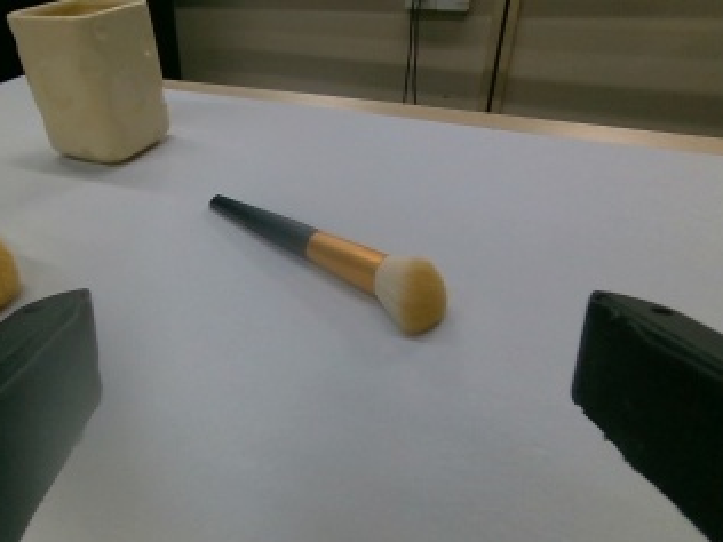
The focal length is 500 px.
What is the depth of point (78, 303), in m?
0.08
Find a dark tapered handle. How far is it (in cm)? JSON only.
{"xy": [284, 232], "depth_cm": 27.7}
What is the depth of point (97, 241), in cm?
30.4
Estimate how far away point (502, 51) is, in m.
1.33
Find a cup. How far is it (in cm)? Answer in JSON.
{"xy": [83, 40], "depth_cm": 33.6}
